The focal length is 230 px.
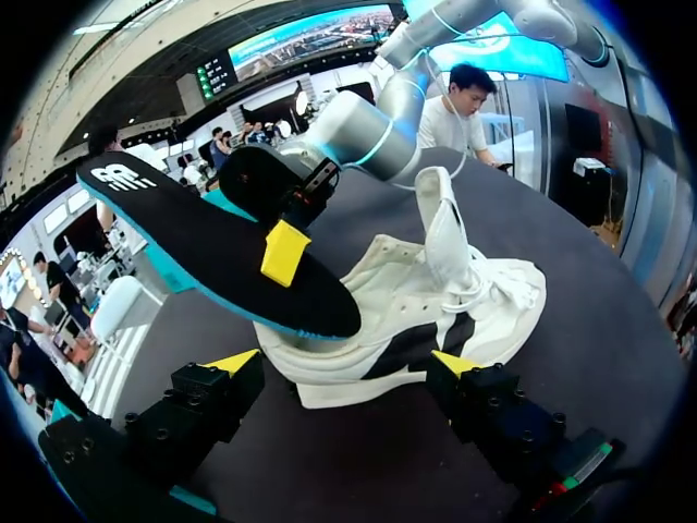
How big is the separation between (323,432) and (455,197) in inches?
19.43

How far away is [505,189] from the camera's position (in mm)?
433

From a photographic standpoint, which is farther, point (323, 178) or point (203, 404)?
point (323, 178)

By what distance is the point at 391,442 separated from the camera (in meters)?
0.154

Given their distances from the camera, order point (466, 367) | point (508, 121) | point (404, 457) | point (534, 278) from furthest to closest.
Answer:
point (508, 121), point (534, 278), point (404, 457), point (466, 367)

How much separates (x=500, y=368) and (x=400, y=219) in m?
0.394

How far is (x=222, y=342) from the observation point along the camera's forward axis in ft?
0.987

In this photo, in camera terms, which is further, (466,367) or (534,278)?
(534,278)

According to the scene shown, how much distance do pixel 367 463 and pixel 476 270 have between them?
0.186 meters

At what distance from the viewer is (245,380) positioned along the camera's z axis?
3.32 inches

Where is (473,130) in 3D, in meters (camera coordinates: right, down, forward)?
(0.634, -0.683, 0.877)

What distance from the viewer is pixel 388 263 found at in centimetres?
18.8

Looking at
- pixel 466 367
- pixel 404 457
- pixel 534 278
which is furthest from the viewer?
pixel 534 278

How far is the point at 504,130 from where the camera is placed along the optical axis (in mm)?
1769

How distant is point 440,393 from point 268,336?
131 millimetres

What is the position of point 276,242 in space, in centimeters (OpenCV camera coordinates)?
(-4.6, -1.6, 14.5)

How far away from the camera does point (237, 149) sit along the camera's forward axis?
0.186 meters

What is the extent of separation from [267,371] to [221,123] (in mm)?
7416

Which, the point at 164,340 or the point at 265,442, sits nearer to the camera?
the point at 265,442

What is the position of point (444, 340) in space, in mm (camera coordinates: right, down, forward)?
(74, 56, 157)

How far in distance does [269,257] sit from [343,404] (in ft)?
0.505

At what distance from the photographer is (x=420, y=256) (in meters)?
0.177

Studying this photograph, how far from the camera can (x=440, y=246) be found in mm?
115
